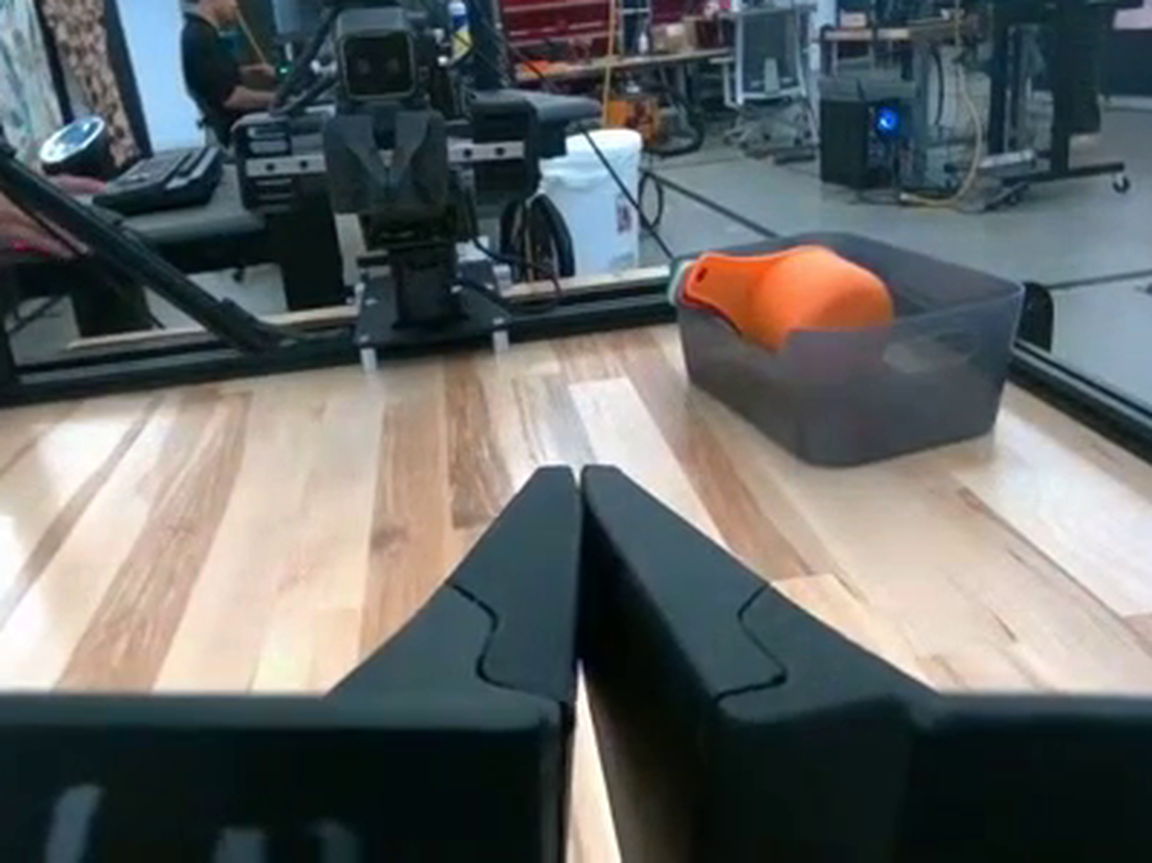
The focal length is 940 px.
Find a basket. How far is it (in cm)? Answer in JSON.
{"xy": [844, 368], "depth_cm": 50.1}
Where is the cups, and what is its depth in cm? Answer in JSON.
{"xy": [780, 284], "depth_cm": 58.0}
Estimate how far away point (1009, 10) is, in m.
4.53
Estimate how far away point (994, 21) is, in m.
4.55
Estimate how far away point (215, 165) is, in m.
1.31
